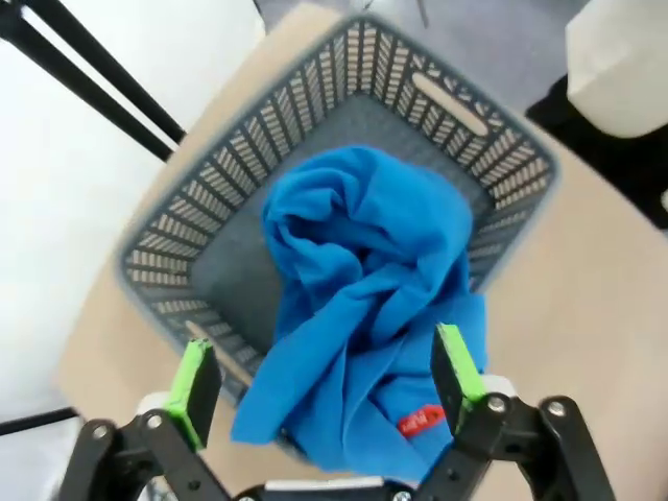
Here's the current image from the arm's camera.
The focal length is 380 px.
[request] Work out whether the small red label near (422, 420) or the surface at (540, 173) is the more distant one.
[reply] The surface at (540, 173)
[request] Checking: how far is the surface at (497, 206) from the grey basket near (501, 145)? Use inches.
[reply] 3.3in
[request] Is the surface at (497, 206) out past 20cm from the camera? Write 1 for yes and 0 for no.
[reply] 1
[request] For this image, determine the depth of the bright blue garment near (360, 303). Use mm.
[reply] 261mm
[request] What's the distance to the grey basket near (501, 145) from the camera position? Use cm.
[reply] 30.7cm
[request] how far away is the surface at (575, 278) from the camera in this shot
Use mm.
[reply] 373mm
